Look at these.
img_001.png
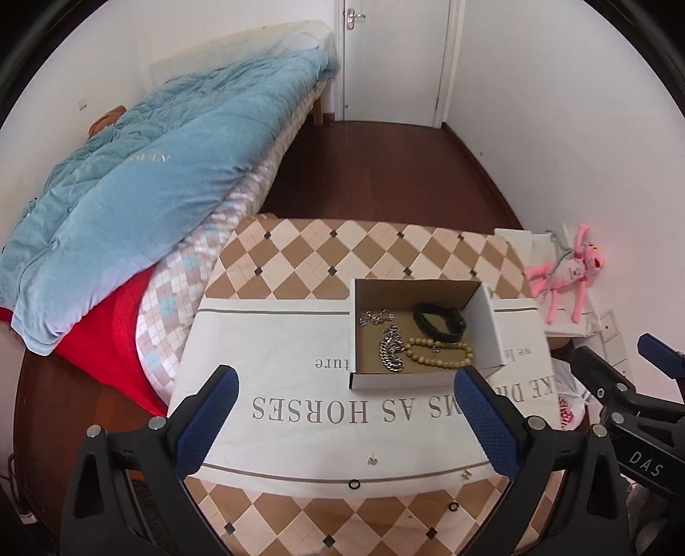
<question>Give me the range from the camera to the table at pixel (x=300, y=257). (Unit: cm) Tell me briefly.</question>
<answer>43.2 cm, roughly.</answer>
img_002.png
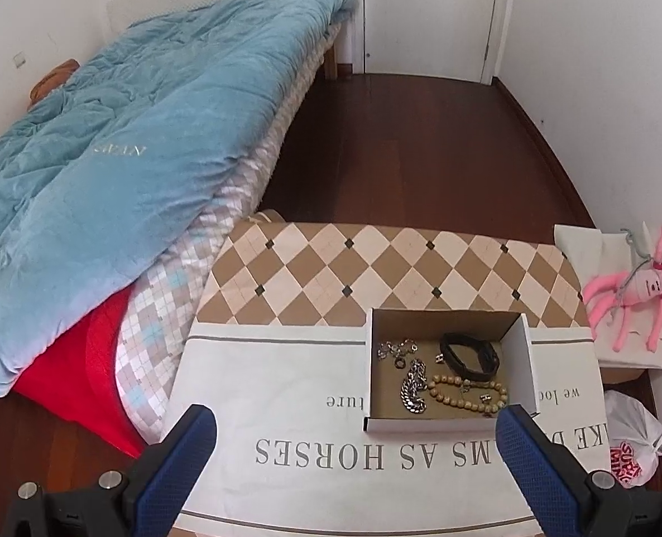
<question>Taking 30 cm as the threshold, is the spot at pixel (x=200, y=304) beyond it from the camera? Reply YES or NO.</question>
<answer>YES</answer>
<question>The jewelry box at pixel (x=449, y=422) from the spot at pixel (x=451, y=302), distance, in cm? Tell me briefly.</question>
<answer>Estimated: 18.6 cm.</answer>
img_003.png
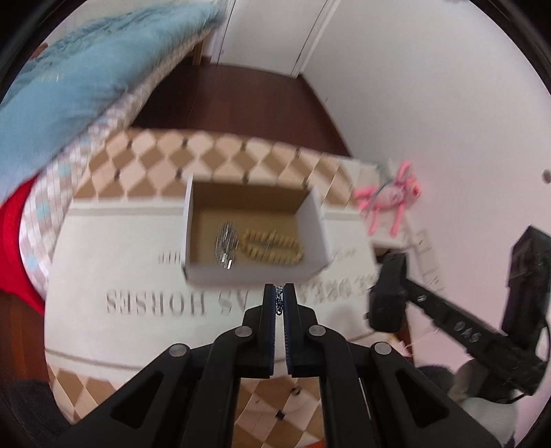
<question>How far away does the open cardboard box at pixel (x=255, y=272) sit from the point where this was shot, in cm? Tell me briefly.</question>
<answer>About 24.5 cm.</answer>
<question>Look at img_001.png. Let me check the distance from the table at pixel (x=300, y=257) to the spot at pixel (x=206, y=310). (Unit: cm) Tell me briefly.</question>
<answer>Roughly 17.8 cm in a straight line.</answer>
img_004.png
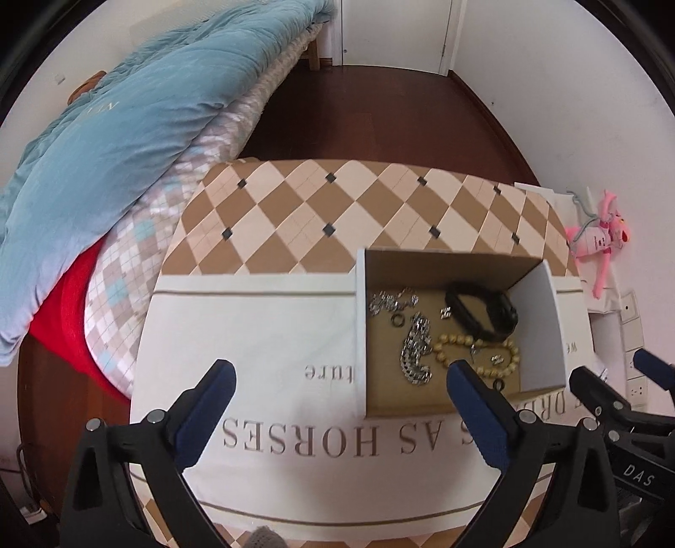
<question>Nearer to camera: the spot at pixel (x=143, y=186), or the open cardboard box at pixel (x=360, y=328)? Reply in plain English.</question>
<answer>The open cardboard box at pixel (x=360, y=328), by the look of it.</answer>
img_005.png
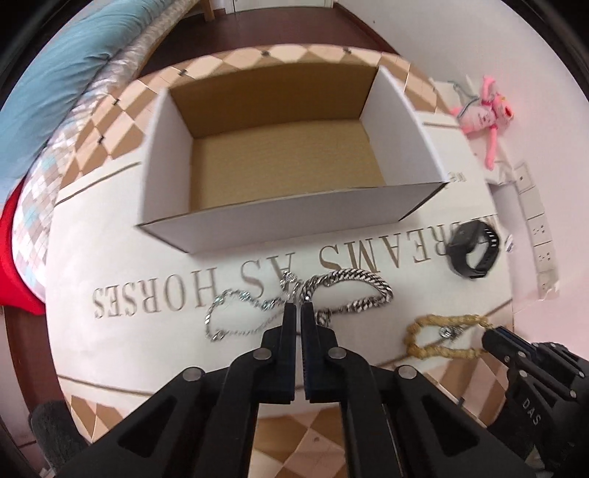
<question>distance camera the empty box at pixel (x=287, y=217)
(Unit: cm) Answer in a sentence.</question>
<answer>I'd estimate 12.8 cm.</answer>
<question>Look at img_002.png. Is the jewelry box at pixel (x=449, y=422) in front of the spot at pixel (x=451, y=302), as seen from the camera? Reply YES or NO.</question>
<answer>YES</answer>
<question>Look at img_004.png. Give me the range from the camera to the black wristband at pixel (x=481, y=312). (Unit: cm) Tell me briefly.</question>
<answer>Close to 24.0 cm.</answer>
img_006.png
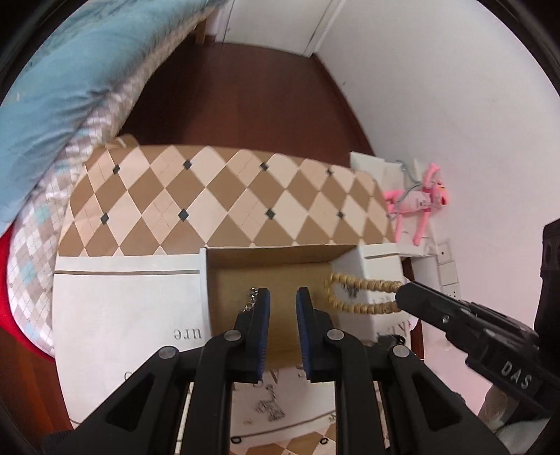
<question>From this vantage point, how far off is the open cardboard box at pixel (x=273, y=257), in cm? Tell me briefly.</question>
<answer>24.4 cm.</answer>
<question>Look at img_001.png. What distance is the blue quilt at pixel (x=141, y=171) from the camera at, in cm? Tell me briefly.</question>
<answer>Maybe 32.2 cm.</answer>
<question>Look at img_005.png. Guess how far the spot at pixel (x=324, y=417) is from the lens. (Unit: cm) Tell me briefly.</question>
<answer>14.2 cm, roughly.</answer>
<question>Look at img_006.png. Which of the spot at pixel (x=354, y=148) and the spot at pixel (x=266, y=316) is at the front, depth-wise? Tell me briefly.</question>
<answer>Should be the spot at pixel (x=266, y=316).</answer>
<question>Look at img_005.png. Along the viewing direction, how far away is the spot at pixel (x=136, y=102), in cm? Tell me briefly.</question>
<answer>Approximately 20.5 cm.</answer>
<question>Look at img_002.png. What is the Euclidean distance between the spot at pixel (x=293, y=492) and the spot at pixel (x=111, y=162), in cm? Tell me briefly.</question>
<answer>50.0 cm or so.</answer>
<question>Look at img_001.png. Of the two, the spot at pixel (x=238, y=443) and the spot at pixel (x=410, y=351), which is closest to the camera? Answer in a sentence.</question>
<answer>The spot at pixel (x=238, y=443) sits closer.</answer>
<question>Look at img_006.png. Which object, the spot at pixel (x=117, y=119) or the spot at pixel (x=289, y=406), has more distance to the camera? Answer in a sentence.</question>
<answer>That's the spot at pixel (x=117, y=119).</answer>
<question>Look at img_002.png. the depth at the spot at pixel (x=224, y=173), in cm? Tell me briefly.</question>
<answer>Roughly 55.7 cm from the viewpoint.</answer>
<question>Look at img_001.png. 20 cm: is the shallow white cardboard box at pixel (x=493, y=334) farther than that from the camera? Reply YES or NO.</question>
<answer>YES</answer>
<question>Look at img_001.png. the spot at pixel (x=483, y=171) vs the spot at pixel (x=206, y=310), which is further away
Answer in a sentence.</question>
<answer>The spot at pixel (x=483, y=171) is further.</answer>
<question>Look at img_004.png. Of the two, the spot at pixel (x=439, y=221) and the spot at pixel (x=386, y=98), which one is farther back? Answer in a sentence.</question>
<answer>I think the spot at pixel (x=386, y=98).</answer>
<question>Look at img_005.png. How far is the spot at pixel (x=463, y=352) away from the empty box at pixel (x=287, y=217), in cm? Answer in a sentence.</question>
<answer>That's roughly 20.3 cm.</answer>
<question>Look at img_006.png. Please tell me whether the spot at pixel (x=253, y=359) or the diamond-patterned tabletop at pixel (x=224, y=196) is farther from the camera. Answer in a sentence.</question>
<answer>The diamond-patterned tabletop at pixel (x=224, y=196) lies farther out.</answer>
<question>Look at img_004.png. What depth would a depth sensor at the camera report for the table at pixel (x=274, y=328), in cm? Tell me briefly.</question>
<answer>Estimated at 23.8 cm.</answer>
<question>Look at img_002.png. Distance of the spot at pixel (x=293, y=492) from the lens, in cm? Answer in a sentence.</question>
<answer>Its depth is about 30.8 cm.</answer>
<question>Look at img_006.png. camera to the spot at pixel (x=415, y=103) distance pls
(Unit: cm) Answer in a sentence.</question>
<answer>The camera is 71.8 cm from the spot at pixel (x=415, y=103).</answer>
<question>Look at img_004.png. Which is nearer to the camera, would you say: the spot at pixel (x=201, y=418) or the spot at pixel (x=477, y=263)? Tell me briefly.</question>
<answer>Going with the spot at pixel (x=201, y=418).</answer>
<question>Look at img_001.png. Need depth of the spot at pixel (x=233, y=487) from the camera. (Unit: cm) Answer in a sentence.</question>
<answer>It's about 23.1 cm away.</answer>
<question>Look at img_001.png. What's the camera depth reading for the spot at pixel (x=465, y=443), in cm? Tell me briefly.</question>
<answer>26.6 cm.</answer>
